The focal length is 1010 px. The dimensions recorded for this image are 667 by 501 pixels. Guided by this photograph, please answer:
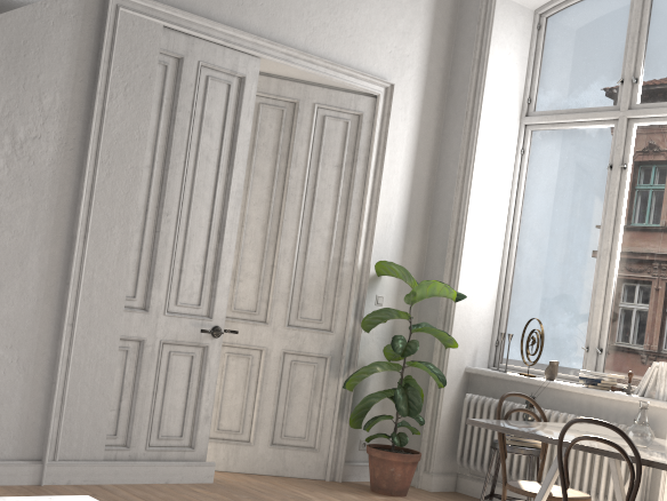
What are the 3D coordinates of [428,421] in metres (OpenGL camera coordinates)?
(0.71, -1.27, -7.56)

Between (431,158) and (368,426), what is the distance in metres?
2.12

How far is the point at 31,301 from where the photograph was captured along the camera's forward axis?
5.69 m

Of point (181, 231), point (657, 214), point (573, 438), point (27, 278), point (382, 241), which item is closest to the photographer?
point (573, 438)

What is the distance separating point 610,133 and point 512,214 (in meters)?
0.96

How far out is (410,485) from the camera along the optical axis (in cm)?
761

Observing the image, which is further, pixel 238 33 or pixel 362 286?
pixel 362 286

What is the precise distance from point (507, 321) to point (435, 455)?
3.85 feet

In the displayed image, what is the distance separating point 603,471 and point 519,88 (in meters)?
3.00

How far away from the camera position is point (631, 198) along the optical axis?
23.6ft

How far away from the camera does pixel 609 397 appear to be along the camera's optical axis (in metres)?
6.76

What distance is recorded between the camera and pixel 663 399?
21.5 feet

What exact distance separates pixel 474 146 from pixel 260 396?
243 cm

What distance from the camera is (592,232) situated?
24.3 feet

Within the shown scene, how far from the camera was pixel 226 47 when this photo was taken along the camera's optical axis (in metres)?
6.55

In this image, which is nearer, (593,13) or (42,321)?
(42,321)

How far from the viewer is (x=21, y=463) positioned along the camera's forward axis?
5661 millimetres

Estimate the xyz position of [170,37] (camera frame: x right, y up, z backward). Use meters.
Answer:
(-1.01, 1.32, -6.26)

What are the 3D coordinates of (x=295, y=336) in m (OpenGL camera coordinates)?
(-0.27, -0.62, -7.22)

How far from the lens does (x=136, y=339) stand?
6194 millimetres

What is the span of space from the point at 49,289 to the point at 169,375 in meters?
1.03

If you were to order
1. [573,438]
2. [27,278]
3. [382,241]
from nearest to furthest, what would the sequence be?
[573,438] < [27,278] < [382,241]
